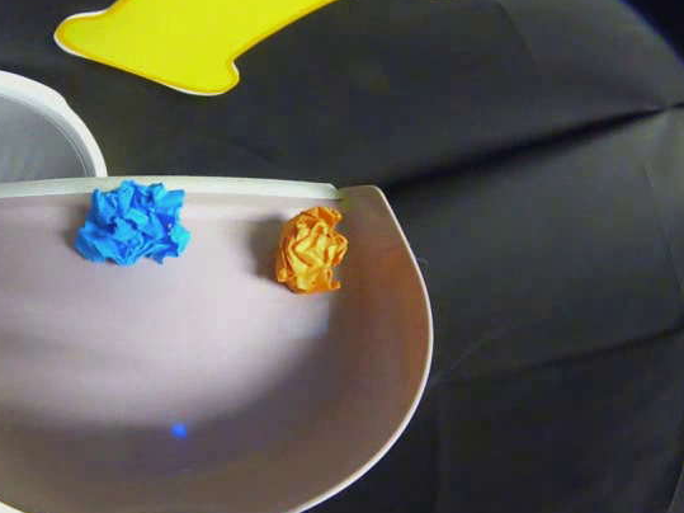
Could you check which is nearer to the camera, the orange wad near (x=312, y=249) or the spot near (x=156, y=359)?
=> spot near (x=156, y=359)
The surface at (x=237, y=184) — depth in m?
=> 0.183
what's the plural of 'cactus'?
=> it's 'cacti', though 'cactuses' is fine too.
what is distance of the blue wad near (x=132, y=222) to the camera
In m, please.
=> 0.147
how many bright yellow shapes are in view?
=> just one
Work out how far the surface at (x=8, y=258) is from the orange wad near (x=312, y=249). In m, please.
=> 0.135
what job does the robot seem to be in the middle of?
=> it looks like it's moving crumpled wads into or out of a pale container.
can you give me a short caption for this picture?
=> blue and orange wads in a pale bin
